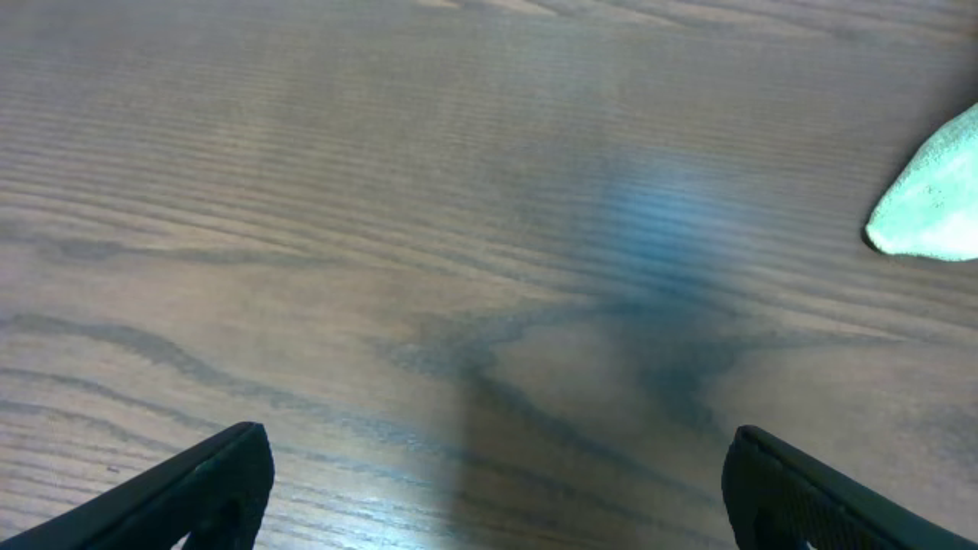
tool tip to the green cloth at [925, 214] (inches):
9.5
